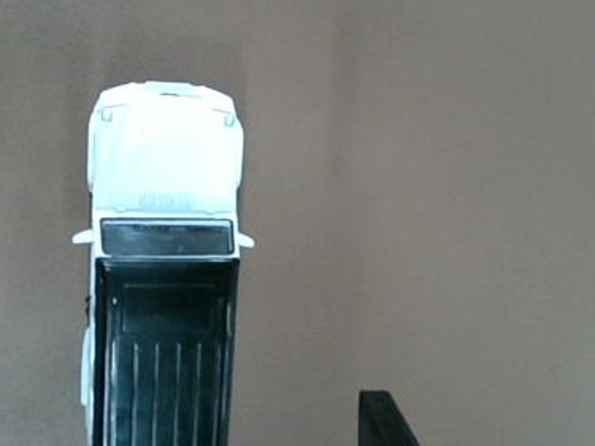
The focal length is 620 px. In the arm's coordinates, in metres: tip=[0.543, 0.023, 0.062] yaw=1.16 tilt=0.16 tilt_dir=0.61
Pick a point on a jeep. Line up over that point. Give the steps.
Jeep: at (162, 311)
Going straight down, the gripper lands at: (174, 364)
Gap right in the picture ~ -0.003 m
Gap up in the picture ~ 0.017 m
Picture right, in the arm's axes = (cos(yaw), sin(yaw)) = (cos(1.16), sin(1.16)) = (0.399, 0.917)
Picture up, in the arm's axes = (-sin(yaw), cos(yaw)) = (-0.917, 0.399)
Move = gap right * picture right + gap up * picture up = -0.003 * (0.399, 0.917) + 0.017 * (-0.917, 0.399) = (-0.017, 0.004) m
New position = tip + move = (0.543, 0.023) + (-0.017, 0.004) = (0.526, 0.027) m
Length of the move = sqrt((-0.017)**2 + 0.004**2) = 0.017 m
Lined up before moving (within 0.02 m)? 0.017 < 0.02, so yes
